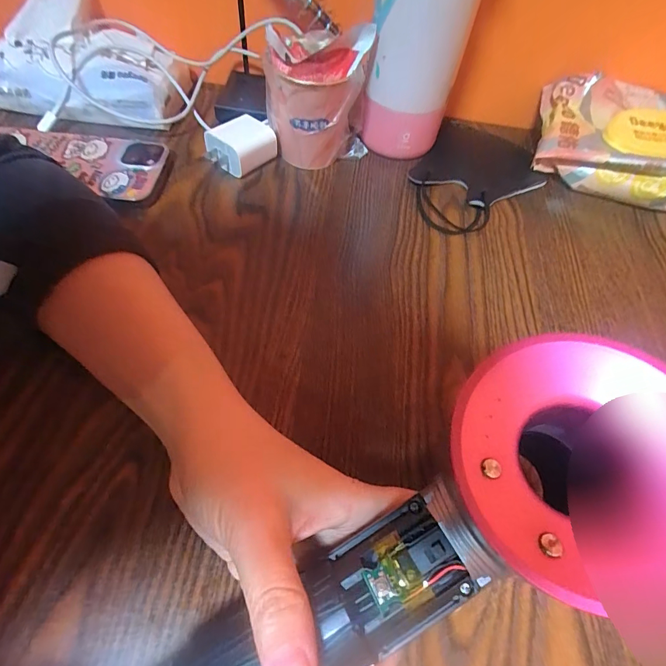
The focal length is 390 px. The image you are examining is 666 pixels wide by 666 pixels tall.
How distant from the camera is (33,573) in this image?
0.170m

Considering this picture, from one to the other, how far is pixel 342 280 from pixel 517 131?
26.0 cm

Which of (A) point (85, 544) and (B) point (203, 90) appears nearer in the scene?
(A) point (85, 544)

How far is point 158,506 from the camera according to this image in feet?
0.613

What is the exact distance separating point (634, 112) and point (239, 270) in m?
0.358

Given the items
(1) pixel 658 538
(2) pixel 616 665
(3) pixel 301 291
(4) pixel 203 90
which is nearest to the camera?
(1) pixel 658 538

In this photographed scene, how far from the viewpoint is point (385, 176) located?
0.330 meters

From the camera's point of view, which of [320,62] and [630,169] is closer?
[320,62]

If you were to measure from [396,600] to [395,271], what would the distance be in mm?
201

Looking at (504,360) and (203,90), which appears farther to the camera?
(203,90)

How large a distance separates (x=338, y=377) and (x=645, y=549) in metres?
0.155

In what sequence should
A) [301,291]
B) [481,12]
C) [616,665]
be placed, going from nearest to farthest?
[616,665] < [301,291] < [481,12]

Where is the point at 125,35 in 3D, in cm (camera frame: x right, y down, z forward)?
(-17.3, -24.9, 32.4)

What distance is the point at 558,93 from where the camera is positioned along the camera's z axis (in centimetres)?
33.1

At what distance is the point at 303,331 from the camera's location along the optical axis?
24.5 cm

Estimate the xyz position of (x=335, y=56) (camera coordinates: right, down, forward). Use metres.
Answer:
(0.001, -0.196, 0.274)

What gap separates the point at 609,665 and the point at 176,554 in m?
0.198

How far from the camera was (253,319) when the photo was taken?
0.826 ft

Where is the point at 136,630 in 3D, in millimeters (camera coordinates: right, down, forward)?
(-83, 126, 163)

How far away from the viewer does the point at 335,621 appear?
122 mm

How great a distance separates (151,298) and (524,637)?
233 millimetres

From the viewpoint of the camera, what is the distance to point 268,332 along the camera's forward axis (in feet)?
0.810

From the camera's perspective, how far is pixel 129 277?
190mm
